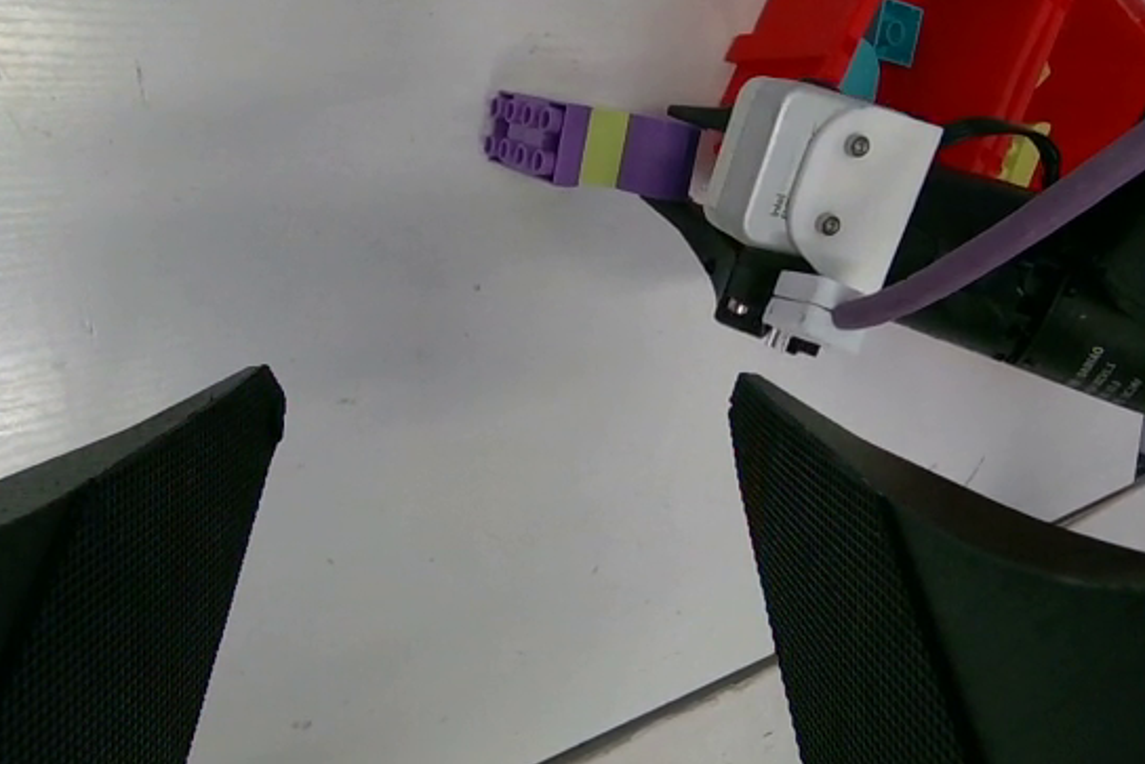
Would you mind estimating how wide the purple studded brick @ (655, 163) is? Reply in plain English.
2.7 centimeters wide.

